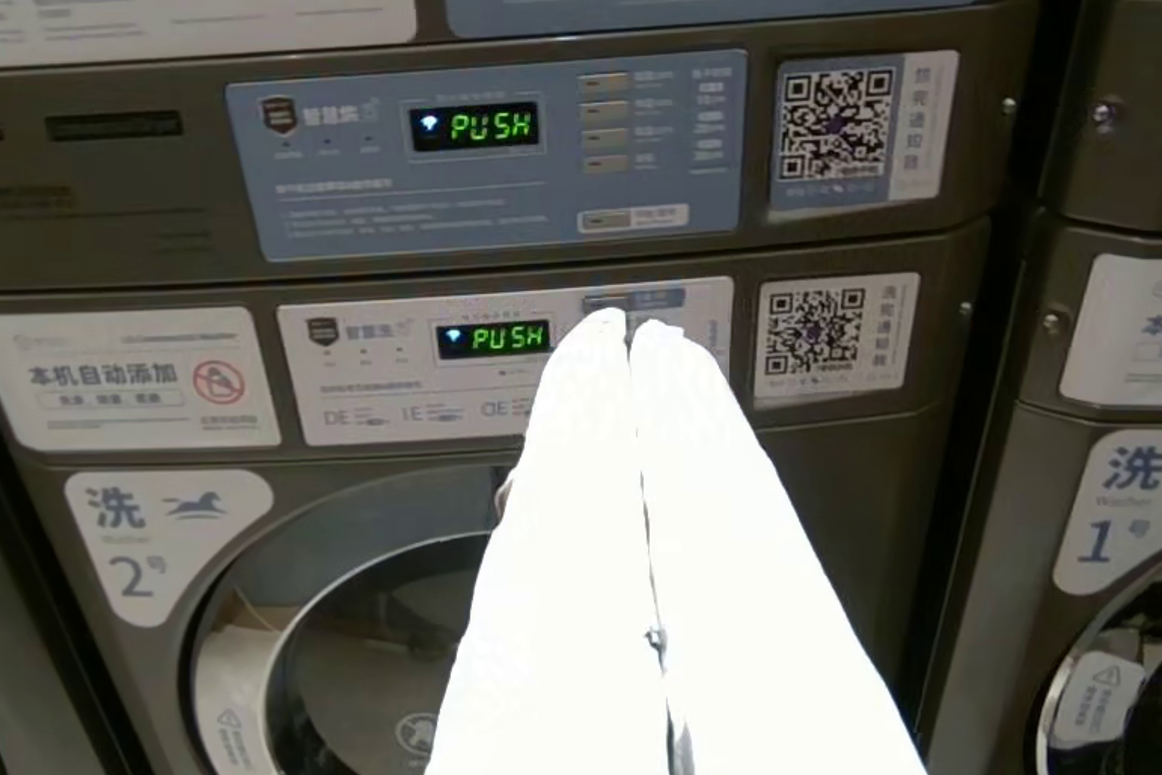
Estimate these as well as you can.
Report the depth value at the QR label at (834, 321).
0.639 meters
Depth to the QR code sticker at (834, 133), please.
0.568 meters
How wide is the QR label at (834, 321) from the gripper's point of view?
0.100 meters
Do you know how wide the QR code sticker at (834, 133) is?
0.062 meters
